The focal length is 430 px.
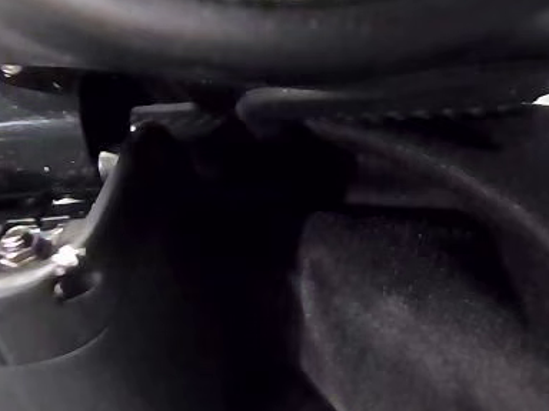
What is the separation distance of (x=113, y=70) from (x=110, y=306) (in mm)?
30

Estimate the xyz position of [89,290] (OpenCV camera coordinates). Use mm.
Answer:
(-21, 10, 49)

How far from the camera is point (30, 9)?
0.146 feet

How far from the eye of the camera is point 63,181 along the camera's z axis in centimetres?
6.5

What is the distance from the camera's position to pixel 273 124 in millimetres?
65

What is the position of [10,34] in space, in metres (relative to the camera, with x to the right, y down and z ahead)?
(-0.030, -0.020, 0.048)

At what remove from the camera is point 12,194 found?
0.07 meters

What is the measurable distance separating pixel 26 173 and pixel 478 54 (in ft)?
0.20

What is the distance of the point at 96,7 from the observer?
4.2 cm

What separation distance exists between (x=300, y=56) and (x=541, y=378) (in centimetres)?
5.3

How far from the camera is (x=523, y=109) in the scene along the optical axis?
7.1cm

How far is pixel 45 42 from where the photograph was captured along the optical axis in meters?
0.05

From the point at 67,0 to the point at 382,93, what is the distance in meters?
0.04

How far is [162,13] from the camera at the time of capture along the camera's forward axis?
0.138ft

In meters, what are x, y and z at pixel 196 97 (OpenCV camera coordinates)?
(-0.012, -0.017, 0.065)

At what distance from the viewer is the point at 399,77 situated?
5.2 cm
